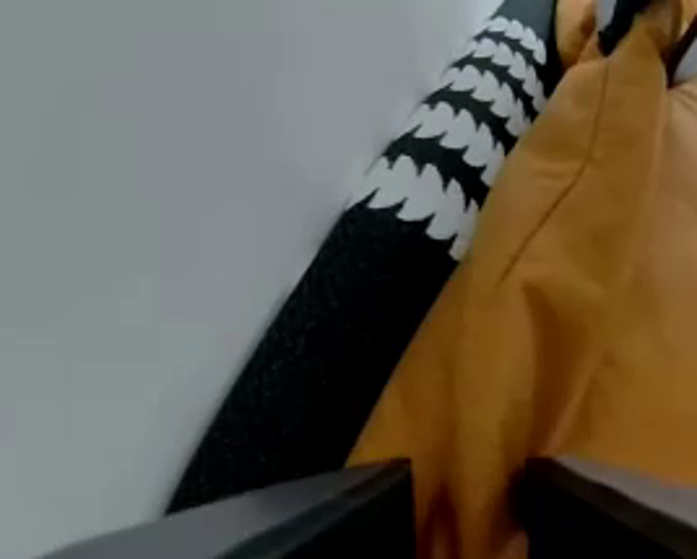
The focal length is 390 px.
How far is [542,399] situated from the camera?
10.3cm

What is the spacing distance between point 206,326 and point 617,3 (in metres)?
0.291

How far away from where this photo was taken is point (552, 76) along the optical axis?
35.0 cm

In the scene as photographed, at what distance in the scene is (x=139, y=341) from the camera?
140 millimetres

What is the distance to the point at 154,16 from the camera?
4.15 inches

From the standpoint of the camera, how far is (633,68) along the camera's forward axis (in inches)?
6.10

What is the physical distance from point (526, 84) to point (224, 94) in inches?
11.41

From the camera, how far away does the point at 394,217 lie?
0.220m

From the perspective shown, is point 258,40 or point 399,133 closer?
point 258,40

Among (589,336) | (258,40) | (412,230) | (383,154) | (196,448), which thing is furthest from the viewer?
(383,154)

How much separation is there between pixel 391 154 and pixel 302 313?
119mm

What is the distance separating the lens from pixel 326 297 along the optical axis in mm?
203

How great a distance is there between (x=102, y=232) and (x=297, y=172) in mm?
99

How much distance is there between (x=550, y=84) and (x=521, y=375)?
1.205 ft

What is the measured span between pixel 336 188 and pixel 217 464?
15.4cm

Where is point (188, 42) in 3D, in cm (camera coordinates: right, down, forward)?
(-5.6, -7.6, 11.9)

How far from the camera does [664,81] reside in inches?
5.90

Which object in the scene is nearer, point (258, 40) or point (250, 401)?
point (258, 40)

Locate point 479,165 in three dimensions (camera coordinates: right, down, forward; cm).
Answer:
(8.6, -7.9, 24.8)

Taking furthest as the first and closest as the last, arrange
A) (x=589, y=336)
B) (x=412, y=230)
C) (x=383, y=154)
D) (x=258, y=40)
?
(x=383, y=154), (x=412, y=230), (x=258, y=40), (x=589, y=336)

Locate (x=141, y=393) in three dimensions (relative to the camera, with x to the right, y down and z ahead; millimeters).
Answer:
(-79, 42, 145)

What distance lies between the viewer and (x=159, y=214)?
0.134 m

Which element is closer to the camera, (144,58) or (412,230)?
(144,58)
